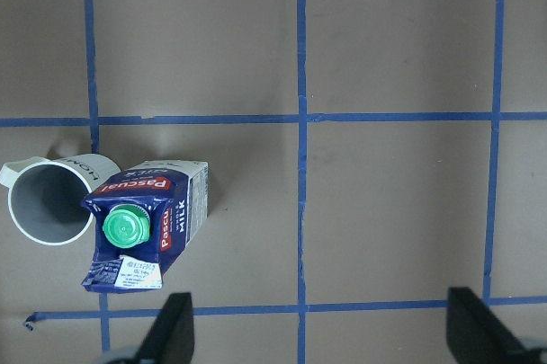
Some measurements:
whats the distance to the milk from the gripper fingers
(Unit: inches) 7.6
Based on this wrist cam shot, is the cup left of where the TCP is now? Yes.
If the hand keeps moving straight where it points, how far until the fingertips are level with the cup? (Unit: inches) 11.5
